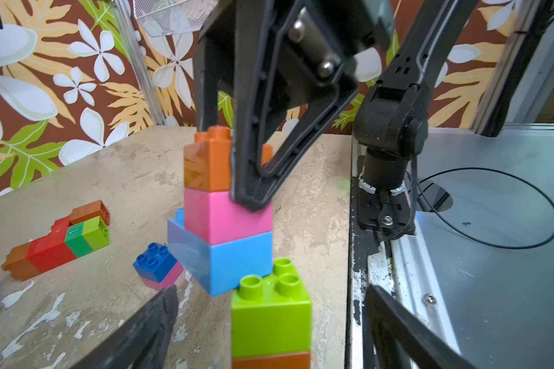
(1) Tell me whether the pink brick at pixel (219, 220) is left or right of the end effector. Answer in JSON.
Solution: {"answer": "left"}
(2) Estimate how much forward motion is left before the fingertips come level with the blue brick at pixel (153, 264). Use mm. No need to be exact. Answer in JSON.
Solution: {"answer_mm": 100}
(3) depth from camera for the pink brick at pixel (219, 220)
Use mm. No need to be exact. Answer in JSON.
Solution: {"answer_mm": 81}
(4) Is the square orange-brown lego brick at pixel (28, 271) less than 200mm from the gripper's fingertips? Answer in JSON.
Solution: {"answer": false}
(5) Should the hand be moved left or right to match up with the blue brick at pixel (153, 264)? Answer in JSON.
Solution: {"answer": "left"}
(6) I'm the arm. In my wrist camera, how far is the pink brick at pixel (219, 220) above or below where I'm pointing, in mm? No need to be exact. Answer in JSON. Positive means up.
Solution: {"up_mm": 39}
